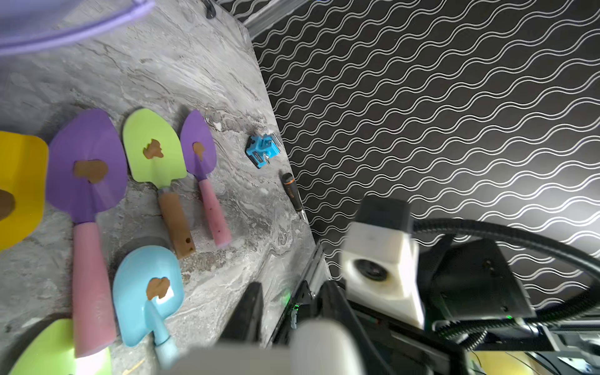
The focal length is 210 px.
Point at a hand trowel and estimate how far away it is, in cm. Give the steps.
Pixel: (151, 141)
Edges: (142, 109), (183, 257)
Span in pixels = √((183 - 142)² + (257 - 109)²) = 154 px
Actual span ≈ 19.3 cm
Distance = focal length · actual span / span in pixels = 210 · 19.3 / 154 = 26.3 cm
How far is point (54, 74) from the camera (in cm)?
21.4
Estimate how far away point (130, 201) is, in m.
0.247
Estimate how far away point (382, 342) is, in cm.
13.4
